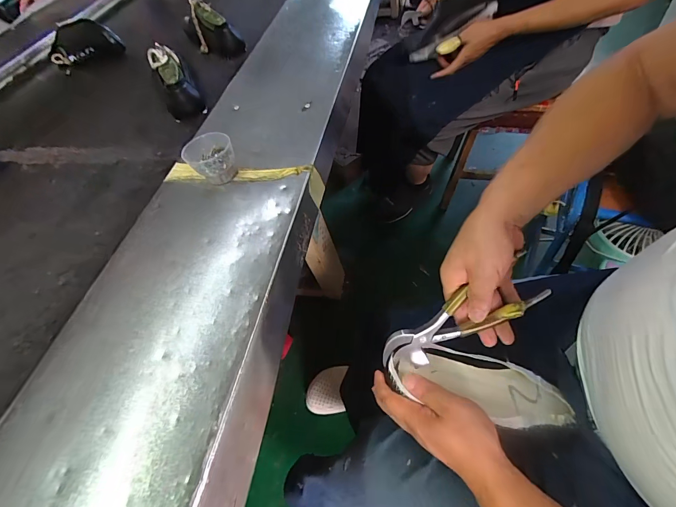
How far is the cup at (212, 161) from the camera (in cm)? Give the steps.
Endpoints: (181, 158), (235, 158)
True size ≈ 7.6 cm
Size in pixels = 235 − 181 = 54 px
Focal length ≈ 340 px
Depth = focal length × true size / size in pixels = 340 × 7.6 / 54 = 47.9 cm
